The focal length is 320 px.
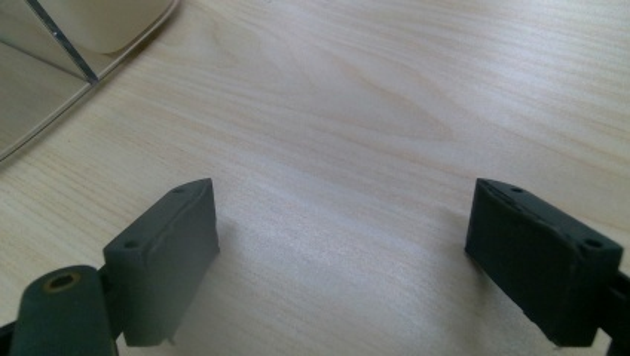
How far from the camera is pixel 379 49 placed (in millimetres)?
176

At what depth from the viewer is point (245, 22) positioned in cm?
19.4

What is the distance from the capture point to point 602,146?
14.0 cm

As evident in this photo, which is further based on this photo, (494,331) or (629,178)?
(629,178)

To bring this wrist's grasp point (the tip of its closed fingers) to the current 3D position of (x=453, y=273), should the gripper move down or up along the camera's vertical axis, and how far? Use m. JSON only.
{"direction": "down", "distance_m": 0.029}

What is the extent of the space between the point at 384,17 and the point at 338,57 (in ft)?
0.138

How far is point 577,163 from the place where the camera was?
0.449 ft

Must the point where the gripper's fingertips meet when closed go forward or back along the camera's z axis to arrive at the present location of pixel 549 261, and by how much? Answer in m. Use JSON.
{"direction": "back", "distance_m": 0.043}

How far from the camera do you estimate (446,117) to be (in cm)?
15.2

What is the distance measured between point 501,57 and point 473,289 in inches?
4.84

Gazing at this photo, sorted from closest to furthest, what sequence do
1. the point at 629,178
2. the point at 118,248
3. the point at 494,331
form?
the point at 118,248 → the point at 494,331 → the point at 629,178

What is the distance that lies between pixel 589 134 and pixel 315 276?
0.448ft

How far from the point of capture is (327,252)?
0.126m

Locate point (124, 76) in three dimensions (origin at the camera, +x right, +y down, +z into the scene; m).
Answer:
(-0.107, -0.057, 0.181)

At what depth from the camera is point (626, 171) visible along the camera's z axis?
134mm

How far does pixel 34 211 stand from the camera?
14.6 cm

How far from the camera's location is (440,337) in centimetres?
11.0

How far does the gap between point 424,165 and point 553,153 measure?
5.7 cm

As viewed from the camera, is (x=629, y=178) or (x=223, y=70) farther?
(x=223, y=70)

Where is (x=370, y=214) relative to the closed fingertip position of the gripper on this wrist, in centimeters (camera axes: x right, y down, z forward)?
(1.4, 0.9, 2.0)

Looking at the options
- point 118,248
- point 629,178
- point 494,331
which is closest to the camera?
point 118,248

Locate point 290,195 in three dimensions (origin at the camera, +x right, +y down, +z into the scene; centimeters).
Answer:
(-1.0, 0.7, 13.9)

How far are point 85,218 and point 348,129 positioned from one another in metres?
0.125

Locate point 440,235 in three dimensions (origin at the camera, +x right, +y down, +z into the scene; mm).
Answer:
(50, 23, 127)

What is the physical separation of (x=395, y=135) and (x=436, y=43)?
6.6cm

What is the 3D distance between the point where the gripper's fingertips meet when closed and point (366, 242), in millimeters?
27

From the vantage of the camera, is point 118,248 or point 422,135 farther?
point 422,135
